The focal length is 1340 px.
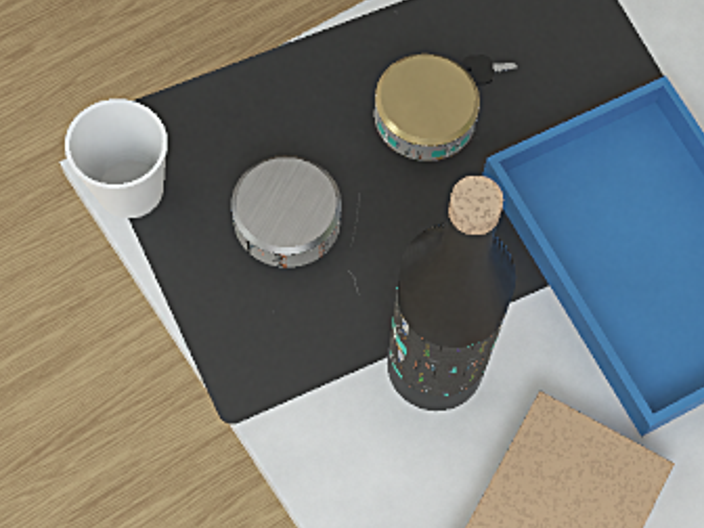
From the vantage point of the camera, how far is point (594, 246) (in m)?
1.083

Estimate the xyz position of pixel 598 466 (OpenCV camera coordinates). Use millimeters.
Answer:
(184, 151, 987)

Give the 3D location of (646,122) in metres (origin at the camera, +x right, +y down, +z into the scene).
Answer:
(0.249, -0.120, 1.128)

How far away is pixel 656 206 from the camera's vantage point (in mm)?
1098

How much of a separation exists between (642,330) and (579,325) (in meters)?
0.053

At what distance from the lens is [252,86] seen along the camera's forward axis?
3.722 feet

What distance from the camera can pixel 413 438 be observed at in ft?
3.355

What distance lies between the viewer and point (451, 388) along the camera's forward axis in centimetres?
97.7

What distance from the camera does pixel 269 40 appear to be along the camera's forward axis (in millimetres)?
2109

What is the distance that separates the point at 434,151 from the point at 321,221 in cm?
11.6

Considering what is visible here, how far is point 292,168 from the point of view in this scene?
1.067 meters

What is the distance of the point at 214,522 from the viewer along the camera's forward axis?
181.9 centimetres

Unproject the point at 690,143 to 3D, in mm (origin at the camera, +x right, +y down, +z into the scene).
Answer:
(283, -101, 1109)

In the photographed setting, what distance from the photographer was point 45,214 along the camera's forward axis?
1988 millimetres
